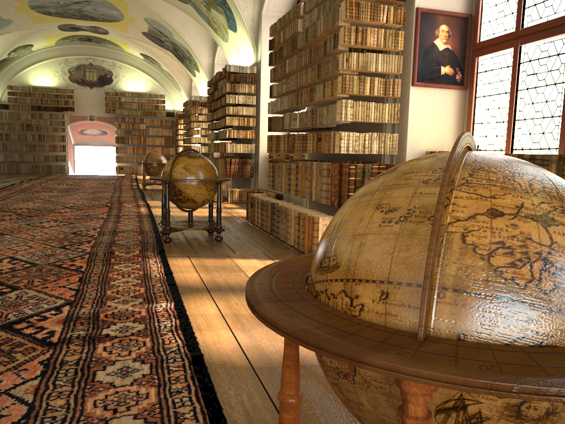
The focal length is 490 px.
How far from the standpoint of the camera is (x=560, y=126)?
5.26m

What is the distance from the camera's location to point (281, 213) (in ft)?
25.4

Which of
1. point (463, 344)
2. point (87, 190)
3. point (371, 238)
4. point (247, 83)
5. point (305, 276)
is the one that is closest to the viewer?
point (463, 344)

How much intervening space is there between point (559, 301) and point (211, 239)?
23.1 feet

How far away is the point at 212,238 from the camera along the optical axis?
26.1 feet

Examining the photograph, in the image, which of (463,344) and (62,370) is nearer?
(463,344)

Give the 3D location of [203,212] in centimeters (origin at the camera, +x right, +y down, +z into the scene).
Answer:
(-186, -22, 1152)

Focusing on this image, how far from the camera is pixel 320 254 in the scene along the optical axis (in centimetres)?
139

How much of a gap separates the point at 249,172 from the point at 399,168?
506 inches

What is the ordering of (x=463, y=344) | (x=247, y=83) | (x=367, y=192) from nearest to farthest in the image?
(x=463, y=344) → (x=367, y=192) → (x=247, y=83)

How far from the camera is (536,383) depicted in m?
0.85

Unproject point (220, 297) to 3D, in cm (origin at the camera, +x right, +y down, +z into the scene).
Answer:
(-59, 73, 468)

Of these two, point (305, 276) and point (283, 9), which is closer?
point (305, 276)

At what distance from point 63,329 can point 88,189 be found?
14.5 m

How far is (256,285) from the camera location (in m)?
1.44

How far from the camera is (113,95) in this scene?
2842 centimetres

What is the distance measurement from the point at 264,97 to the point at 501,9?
8.48 m

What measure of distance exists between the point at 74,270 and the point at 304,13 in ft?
17.4

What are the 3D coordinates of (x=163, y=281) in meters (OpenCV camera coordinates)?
(-1.25, 0.62, 5.14)

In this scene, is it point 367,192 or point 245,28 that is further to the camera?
point 245,28

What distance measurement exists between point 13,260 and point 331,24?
506 centimetres

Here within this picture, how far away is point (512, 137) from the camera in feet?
19.7

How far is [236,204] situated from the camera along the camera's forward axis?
44.3ft
